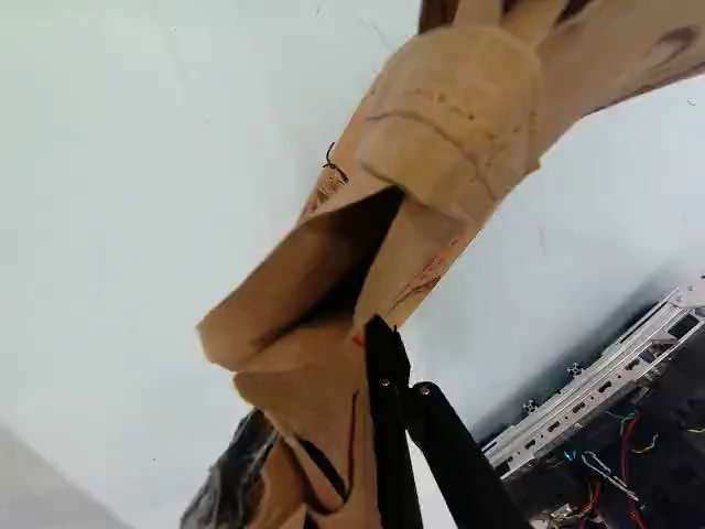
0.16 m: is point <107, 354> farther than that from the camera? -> Yes
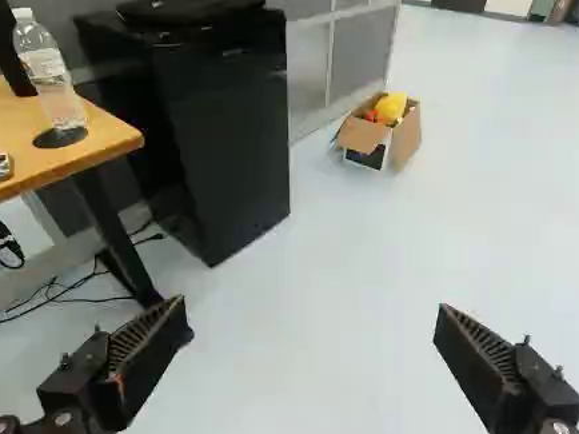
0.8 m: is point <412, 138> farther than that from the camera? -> Yes
